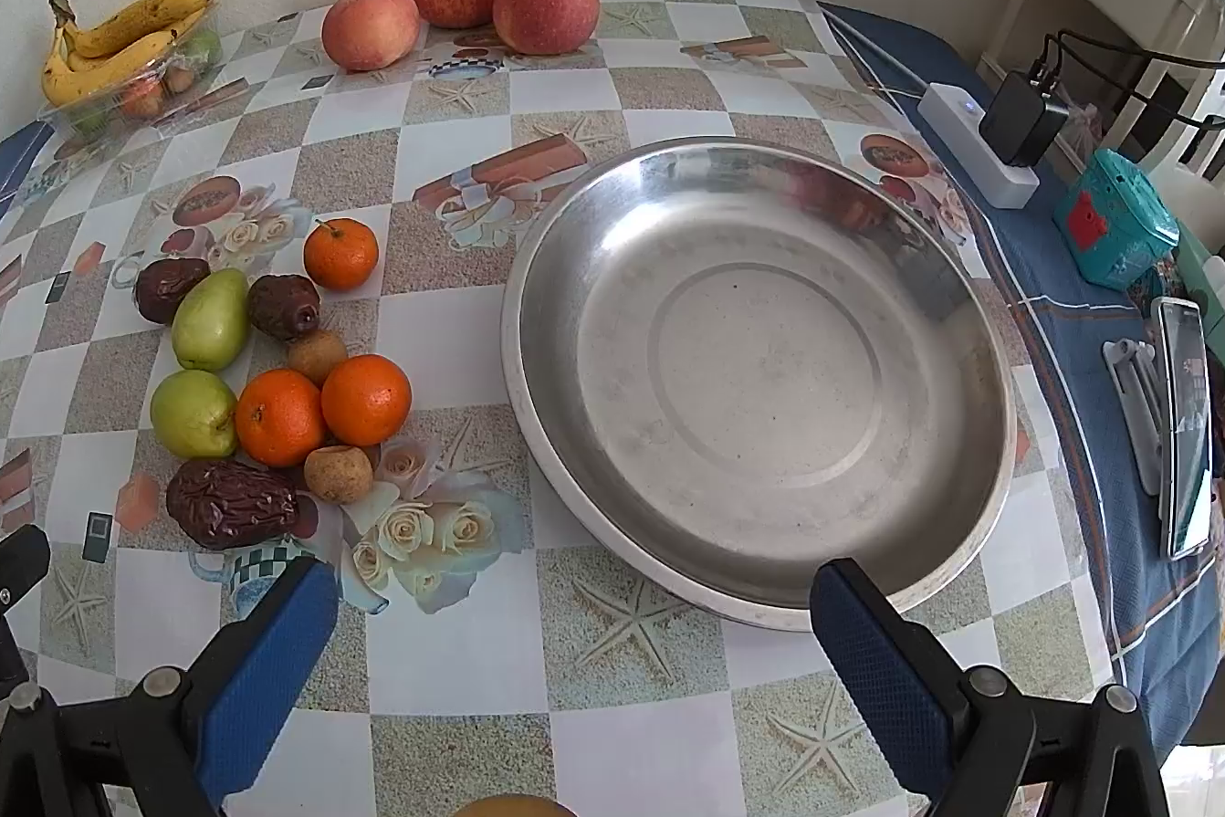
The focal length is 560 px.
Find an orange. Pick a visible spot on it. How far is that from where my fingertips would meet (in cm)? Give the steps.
Where the fingertips would meet: at (574, 556), depth ≈ 12.9 cm
Orange: at (367, 390), depth ≈ 19.7 cm
Ahead = object depth - fingertip depth = 19.7 - 12.9 = 6.8 cm
Right of the fingertips ≈ -7.6 cm
Down from the fingertips ≈ -4.1 cm
Straight-line distance = √(ahead² + right² + down²) = √(6.8² + (-7.6)² + (-4.1)²) = 11.0 cm
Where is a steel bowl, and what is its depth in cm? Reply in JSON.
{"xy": [757, 378], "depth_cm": 23.5}
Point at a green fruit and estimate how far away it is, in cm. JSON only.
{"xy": [209, 329], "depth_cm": 20.8}
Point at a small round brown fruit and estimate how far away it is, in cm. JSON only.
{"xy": [336, 473], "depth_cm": 19.2}
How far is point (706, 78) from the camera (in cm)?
32.1
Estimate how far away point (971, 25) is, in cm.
40.9
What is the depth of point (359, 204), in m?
0.28
